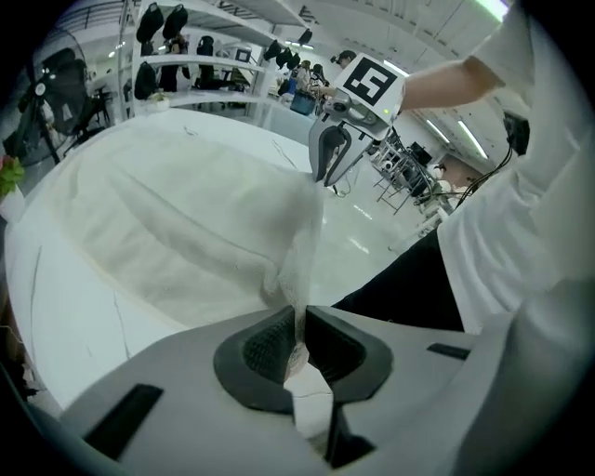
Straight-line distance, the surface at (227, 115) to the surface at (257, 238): two hundred sixty-six centimetres.
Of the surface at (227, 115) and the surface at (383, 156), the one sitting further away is the surface at (383, 156).
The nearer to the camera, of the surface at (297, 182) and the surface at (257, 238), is the surface at (257, 238).
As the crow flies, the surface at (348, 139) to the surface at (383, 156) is four hundred sixty-five centimetres.
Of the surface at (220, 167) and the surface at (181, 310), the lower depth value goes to the surface at (181, 310).
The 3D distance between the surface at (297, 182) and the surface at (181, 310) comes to twenty-five centimetres.
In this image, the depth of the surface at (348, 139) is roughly nineteen centimetres.
